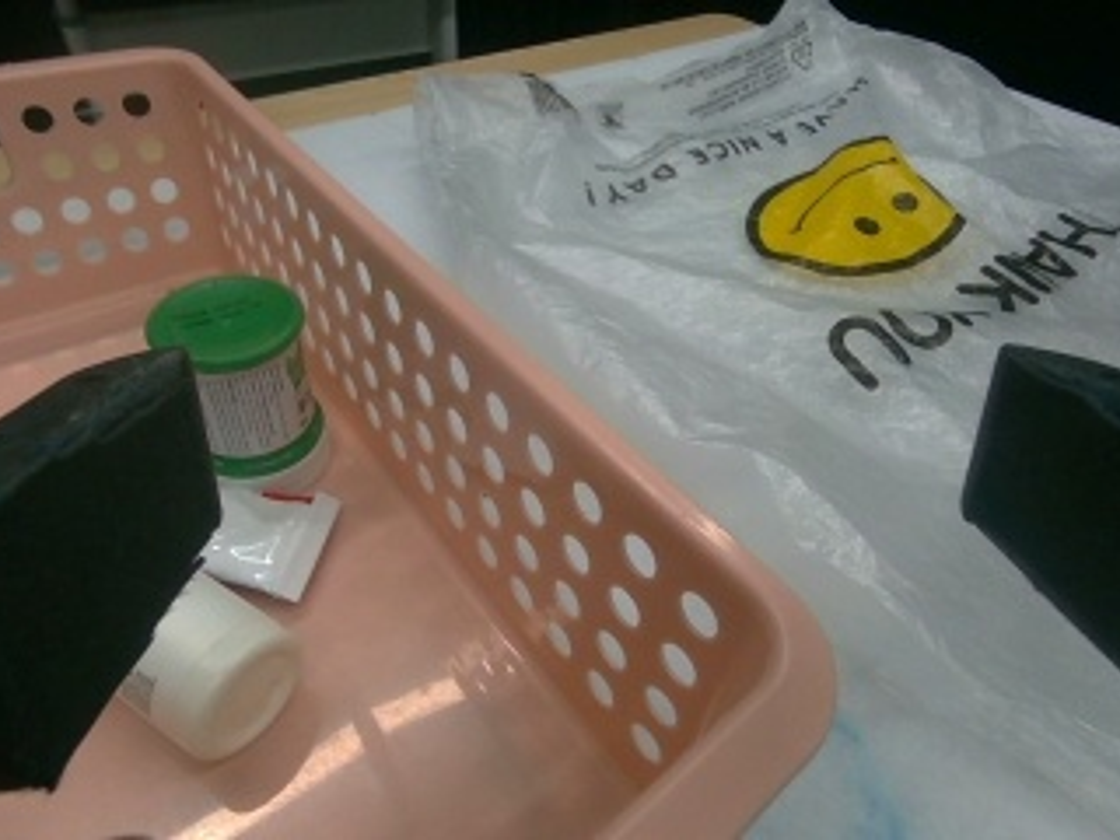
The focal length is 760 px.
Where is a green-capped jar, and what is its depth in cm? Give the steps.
Pixel: (229, 316)
Edge pixels: (202, 280), (308, 482)
Size in pixels = sqrt((308 - 202)^2 + (482 - 280)^2) = 228 px
True size: about 6.3 cm
Depth = focal length * true size / size in pixels = 760 * 6.3 / 228 = 21.0 cm
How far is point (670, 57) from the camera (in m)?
0.531
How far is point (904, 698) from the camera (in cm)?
19.5
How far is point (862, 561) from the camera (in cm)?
22.6
